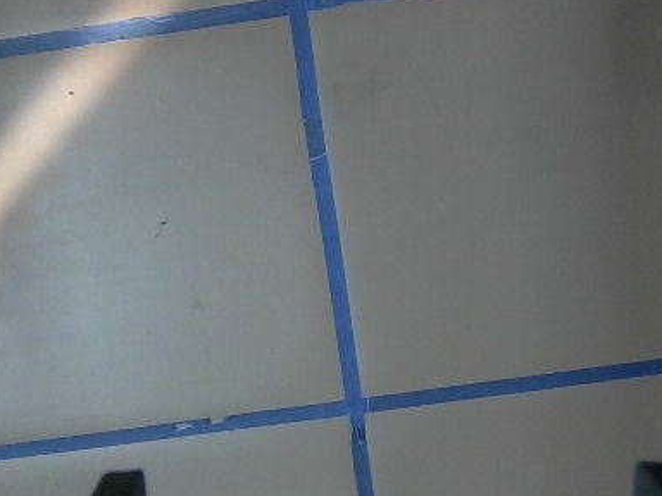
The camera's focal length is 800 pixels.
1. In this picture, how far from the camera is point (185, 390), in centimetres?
49 cm.
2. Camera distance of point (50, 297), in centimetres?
47 cm.
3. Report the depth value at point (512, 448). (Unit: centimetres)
50 cm.
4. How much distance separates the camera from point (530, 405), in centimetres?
49 cm.
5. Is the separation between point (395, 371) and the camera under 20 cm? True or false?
False.
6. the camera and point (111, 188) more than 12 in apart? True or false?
True.
